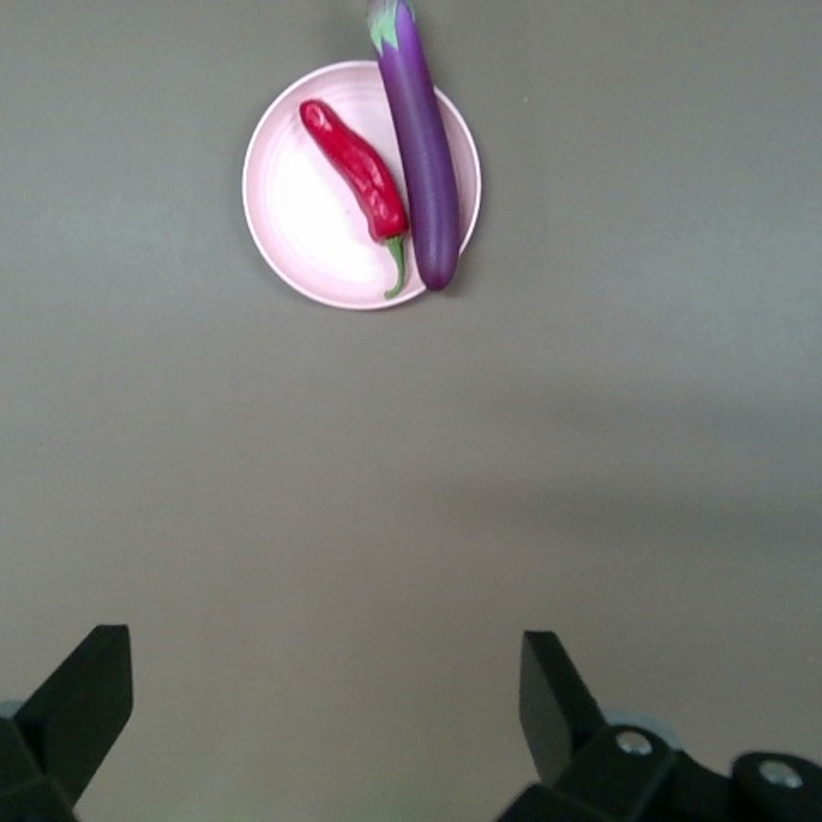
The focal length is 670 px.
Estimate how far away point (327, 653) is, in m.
0.635
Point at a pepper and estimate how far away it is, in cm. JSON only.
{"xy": [350, 153], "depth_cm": 53.2}
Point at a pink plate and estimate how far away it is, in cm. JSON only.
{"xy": [307, 223], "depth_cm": 57.2}
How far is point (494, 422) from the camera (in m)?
0.597
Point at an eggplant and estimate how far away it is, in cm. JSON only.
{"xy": [399, 41], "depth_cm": 49.2}
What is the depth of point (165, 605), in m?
0.634
